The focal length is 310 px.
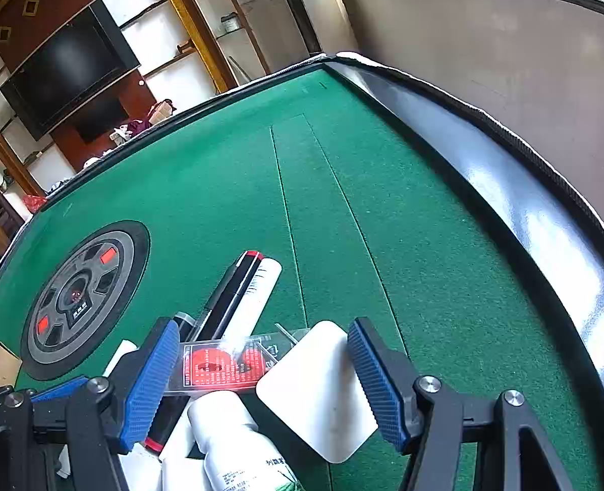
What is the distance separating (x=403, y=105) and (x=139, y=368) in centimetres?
33.8

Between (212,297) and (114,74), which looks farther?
(114,74)

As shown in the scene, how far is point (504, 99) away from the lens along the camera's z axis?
0.86 meters

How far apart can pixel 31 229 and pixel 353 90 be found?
2.571 ft

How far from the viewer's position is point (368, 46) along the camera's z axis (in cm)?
169.3

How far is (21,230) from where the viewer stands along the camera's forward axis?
0.55 m

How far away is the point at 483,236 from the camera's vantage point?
176 mm

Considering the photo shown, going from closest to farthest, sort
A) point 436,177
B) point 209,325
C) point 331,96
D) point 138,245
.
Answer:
1. point 209,325
2. point 436,177
3. point 138,245
4. point 331,96

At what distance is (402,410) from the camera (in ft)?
0.23

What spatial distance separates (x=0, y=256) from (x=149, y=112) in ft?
5.02

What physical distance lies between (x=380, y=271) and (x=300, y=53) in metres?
2.18

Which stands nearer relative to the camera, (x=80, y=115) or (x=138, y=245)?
(x=138, y=245)

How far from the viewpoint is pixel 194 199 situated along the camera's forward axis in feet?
1.08

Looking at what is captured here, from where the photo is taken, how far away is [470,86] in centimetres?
102.1

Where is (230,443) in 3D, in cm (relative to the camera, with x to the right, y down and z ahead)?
(-2.6, 8.1, 10.6)

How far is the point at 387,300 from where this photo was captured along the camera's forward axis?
0.566 ft

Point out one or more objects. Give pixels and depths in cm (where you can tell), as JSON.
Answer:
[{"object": "white square block", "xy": [318, 399], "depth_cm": 11.2}, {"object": "clear red-printed case", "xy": [224, 366]}, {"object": "white bottle", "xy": [255, 480], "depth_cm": 9.1}]

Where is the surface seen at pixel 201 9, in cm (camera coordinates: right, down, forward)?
(-63.8, -163.3, 160.8)
